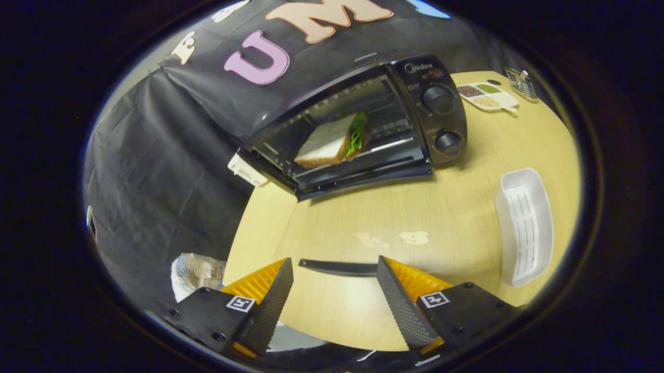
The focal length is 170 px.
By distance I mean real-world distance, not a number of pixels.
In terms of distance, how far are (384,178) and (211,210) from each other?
0.842 m

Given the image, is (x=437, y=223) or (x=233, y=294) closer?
(x=233, y=294)

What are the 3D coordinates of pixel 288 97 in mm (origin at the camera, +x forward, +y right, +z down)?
(619, -211, -485)

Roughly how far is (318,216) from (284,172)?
5.14 inches

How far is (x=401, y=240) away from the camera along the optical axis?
24.0 centimetres

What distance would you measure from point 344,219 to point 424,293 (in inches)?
9.95

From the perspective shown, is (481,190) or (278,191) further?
(278,191)

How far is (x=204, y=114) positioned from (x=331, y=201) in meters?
0.925

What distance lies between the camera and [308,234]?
363 millimetres

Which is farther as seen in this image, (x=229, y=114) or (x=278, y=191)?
(x=229, y=114)

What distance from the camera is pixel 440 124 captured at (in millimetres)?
159

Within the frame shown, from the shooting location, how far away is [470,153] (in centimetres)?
21.8

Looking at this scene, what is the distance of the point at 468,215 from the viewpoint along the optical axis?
189mm

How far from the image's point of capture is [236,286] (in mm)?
80

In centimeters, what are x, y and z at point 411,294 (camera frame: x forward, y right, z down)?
(7.6, 4.4, 6.8)

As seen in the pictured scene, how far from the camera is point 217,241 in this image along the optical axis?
702mm

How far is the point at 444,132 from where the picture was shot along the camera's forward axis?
170mm
